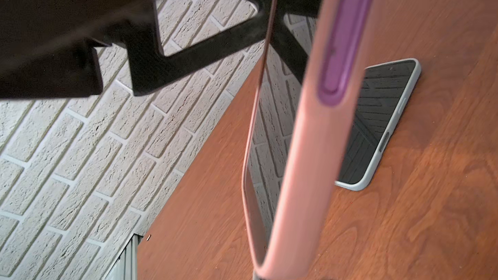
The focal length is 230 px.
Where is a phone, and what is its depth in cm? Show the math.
Location: (389, 83)
Edges: (340, 186), (398, 60)
Apparent size = sqrt((398 - 340)^2 + (186 - 60)^2) = 139 px
Real size: about 15.7 cm
Distance = focal length * real size / apparent size = 230 * 15.7 / 139 = 26.0 cm
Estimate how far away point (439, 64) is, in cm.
24.2
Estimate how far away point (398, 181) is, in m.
0.211
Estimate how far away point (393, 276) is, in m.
0.178
